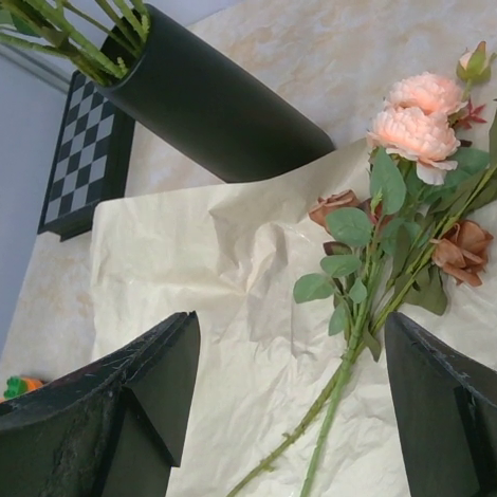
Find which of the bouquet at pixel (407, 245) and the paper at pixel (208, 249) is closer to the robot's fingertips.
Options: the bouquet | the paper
the bouquet
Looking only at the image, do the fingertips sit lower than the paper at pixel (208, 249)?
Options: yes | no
yes
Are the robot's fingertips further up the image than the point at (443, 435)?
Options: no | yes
yes
